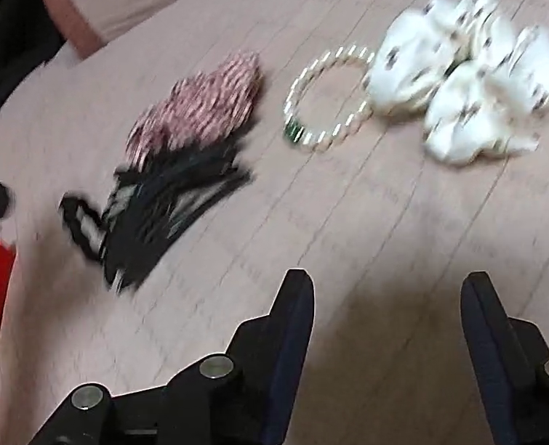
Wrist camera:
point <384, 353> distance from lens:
16 cm.
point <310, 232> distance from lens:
21 cm.
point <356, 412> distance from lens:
16 cm.
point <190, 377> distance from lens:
8 cm.
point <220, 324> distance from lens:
22 cm.
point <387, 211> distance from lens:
19 cm.
